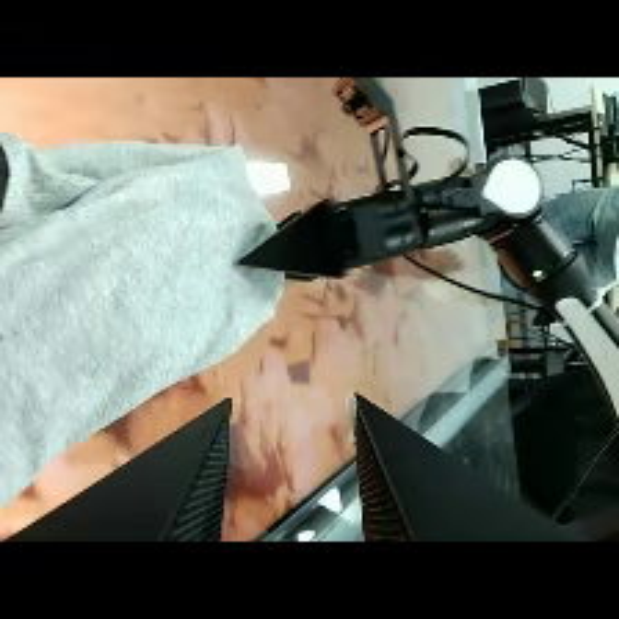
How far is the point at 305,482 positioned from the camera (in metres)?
0.645

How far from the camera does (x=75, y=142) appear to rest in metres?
0.427

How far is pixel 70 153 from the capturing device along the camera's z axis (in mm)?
416

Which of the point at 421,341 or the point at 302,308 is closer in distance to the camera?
the point at 302,308

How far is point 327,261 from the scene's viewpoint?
0.529m

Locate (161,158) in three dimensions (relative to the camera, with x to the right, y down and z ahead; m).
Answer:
(-0.092, -0.116, 0.479)

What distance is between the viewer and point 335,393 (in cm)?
70.0

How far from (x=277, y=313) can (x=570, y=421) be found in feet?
4.291

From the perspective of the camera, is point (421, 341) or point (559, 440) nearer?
point (421, 341)

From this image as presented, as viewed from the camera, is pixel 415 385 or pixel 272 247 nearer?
pixel 272 247

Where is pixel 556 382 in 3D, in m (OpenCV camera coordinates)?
(0.701, 0.164, 1.733)

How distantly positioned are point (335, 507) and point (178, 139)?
0.402m

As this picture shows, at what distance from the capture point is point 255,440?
22.73 inches

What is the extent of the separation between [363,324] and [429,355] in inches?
7.78

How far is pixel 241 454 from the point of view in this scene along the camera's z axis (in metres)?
0.561

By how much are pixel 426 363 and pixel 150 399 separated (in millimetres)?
527

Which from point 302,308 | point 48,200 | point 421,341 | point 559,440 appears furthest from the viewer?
point 559,440

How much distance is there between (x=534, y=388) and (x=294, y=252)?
143.2cm

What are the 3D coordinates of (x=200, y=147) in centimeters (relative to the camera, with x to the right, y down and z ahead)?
(-6.8, -13.4, 51.5)

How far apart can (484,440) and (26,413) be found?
0.888 meters

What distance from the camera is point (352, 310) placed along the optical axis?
2.427 ft

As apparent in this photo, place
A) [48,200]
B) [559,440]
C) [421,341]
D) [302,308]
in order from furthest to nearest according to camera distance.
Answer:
[559,440], [421,341], [302,308], [48,200]

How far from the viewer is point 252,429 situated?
0.573 metres
